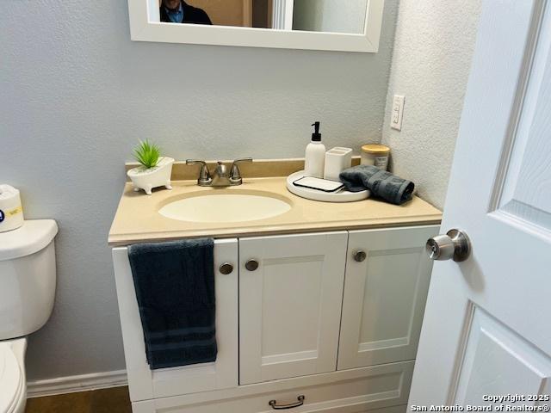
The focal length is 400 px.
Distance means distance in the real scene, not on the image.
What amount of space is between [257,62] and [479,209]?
0.94 meters

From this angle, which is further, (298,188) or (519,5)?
(298,188)

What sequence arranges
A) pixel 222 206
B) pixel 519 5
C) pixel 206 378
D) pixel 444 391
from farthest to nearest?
pixel 222 206, pixel 206 378, pixel 444 391, pixel 519 5

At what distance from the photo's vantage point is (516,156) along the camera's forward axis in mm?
639

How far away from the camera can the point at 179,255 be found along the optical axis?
3.34 ft

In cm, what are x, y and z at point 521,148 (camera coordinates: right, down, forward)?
(39, -9, 63)

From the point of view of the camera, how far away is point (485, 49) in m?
0.68

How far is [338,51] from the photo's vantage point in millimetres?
1423

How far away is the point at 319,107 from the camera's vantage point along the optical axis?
148 cm

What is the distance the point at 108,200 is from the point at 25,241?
0.93ft

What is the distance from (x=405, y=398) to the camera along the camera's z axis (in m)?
1.40

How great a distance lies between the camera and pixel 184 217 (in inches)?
52.1

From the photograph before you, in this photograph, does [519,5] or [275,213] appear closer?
[519,5]

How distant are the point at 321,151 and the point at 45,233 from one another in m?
0.97

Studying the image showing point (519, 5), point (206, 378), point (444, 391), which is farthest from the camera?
point (206, 378)

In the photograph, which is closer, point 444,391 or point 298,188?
point 444,391

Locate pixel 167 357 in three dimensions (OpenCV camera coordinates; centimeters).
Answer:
(-30, 42, 110)

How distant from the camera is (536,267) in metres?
0.61

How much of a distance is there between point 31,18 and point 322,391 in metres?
1.48

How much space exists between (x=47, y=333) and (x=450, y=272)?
146cm

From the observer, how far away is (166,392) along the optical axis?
1165mm

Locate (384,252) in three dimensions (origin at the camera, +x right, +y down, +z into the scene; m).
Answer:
(0.32, 0.14, 1.18)

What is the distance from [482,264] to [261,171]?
93cm
